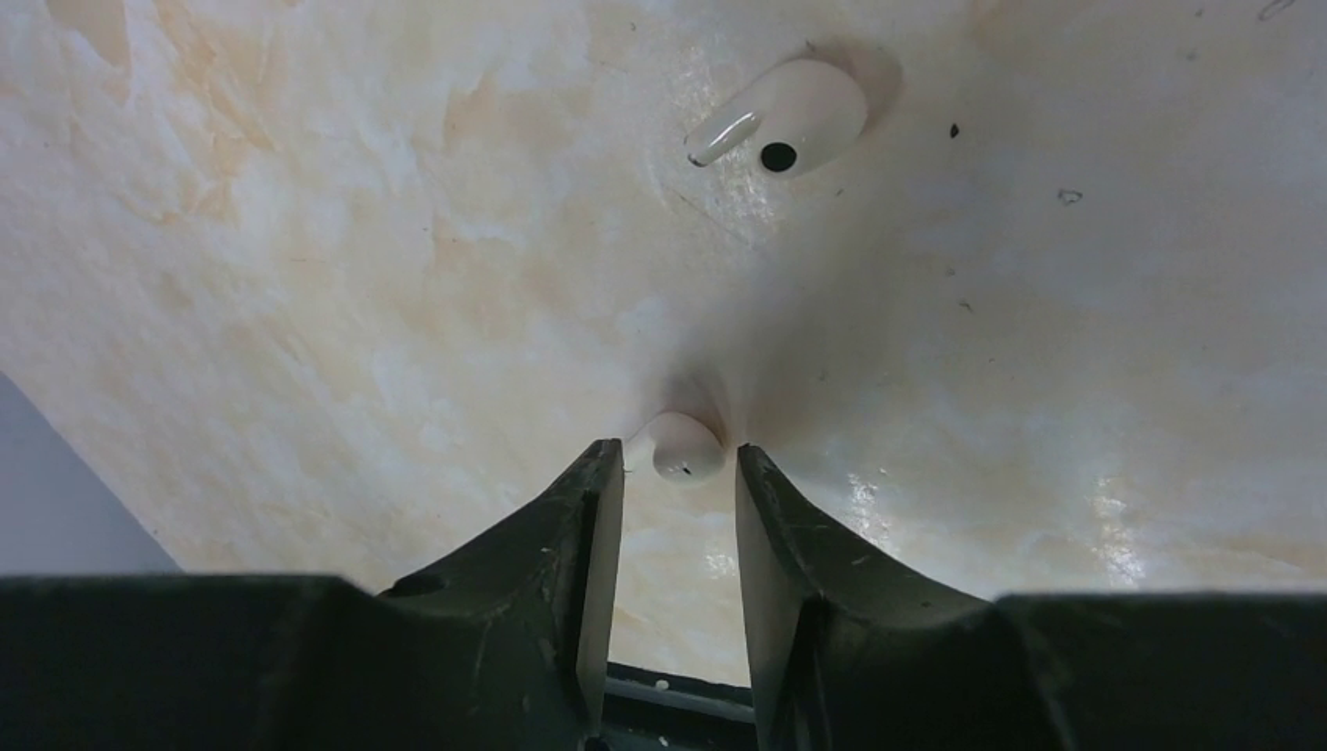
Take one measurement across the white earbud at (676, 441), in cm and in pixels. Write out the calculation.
True size ≈ 1.6 cm
Opposite edges: (668, 480), (683, 414)
Apparent size = √((683 − 668)² + (480 − 414)²) = 68 px
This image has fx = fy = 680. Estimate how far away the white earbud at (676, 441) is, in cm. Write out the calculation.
Depth = focal length × true size / apparent size = 680 × 1.6 / 68 = 16.0 cm
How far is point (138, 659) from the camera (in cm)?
3.3
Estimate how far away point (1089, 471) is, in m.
0.119
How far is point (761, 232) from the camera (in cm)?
12.4
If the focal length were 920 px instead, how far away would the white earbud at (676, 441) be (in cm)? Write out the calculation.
Depth = focal length × true size / apparent size = 920 × 1.6 / 68 = 21.6 cm
